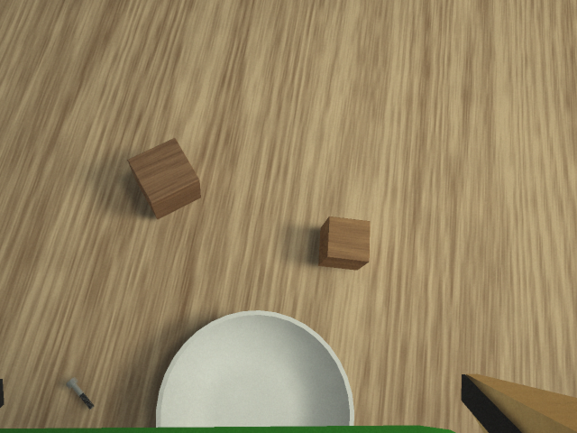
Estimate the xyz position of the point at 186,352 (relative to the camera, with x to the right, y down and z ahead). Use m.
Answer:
(-0.068, 0.090, 0.313)

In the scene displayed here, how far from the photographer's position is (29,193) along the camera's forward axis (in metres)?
0.356

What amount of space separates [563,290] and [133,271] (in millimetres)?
342

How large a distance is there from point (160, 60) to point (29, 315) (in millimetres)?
233

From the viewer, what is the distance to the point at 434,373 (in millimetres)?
360

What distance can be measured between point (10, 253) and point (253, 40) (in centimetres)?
27.0

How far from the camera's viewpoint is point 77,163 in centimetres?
36.9

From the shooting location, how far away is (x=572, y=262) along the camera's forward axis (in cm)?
40.6

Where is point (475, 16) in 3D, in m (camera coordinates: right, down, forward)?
(0.182, -0.195, 0.475)

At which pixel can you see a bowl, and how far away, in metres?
[255,376], 0.336 metres

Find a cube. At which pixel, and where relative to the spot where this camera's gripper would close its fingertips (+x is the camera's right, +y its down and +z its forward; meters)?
(344, 244), offset (0.055, -0.021, 0.236)

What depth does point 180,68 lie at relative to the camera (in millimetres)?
409

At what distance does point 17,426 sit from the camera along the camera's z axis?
1.007ft

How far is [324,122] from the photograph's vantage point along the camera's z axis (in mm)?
413

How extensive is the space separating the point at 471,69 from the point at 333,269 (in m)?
0.238

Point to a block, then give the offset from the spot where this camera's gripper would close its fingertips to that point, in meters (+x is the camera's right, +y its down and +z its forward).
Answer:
(166, 178), offset (-0.074, -0.069, 0.223)

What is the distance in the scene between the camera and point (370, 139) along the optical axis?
0.415m

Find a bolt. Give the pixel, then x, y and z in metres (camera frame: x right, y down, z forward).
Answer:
(79,391), at (-0.141, 0.119, 0.314)

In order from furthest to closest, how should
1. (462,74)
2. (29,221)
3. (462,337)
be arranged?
(462,74), (462,337), (29,221)

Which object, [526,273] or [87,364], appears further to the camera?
[526,273]
